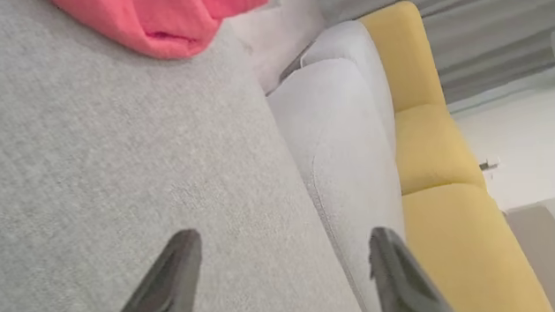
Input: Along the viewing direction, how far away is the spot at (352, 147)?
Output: The camera is 86.0 cm from the spot at (352, 147).
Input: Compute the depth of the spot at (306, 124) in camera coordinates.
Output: 82.2 cm.
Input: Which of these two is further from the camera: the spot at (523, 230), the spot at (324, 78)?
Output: That's the spot at (523, 230).
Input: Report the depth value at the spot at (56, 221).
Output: The depth is 15.2 cm.
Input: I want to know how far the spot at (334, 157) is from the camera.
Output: Looks like 74.6 cm.
